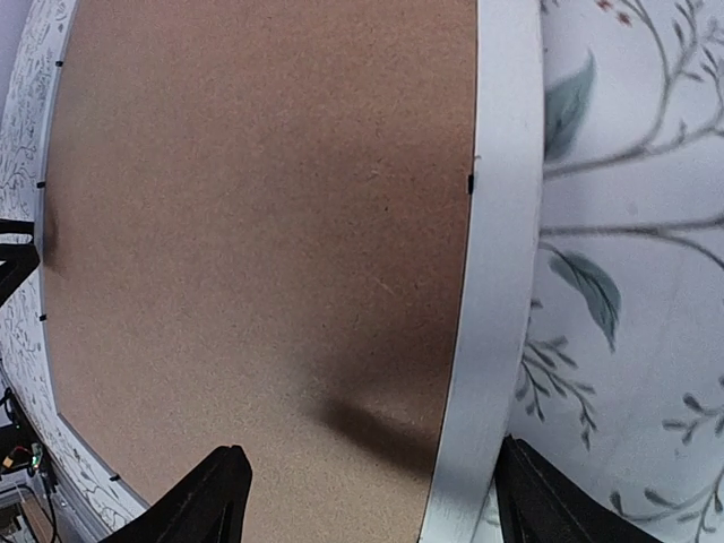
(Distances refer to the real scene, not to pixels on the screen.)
From the spot at pixel (230, 325) to the spot at pixel (681, 303) it is 144 millimeters.
distance from the spot at pixel (450, 446) to the spot at pixel (218, 41) is roughly 170 millimeters
The distance from the camera to the spot at pixel (218, 41) minus the distance to the spot at pixel (493, 454) comes out to 40 millimeters.
In this image, the depth of the spot at pixel (450, 446) is roughly 99 millimeters.
